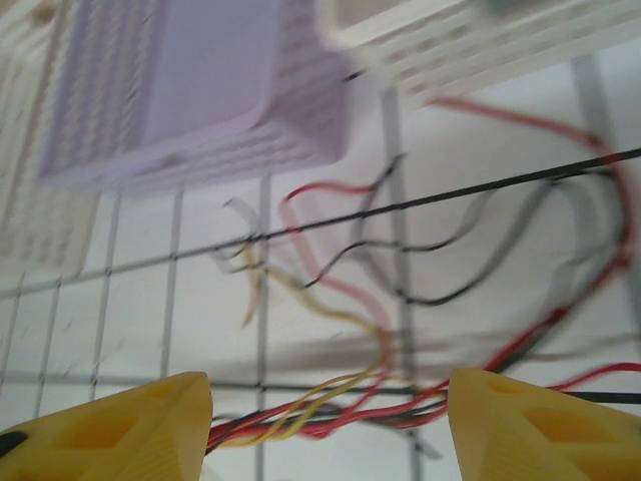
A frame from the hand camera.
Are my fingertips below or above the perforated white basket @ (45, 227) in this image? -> In the image, the fingertips are below the perforated white basket @ (45, 227).
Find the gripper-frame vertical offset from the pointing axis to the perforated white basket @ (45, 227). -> It's 0.082 m down.
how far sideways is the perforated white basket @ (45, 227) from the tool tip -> About 0.269 m to the left.
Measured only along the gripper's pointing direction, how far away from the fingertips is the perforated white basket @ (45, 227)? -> 0.278 m from the fingertips.
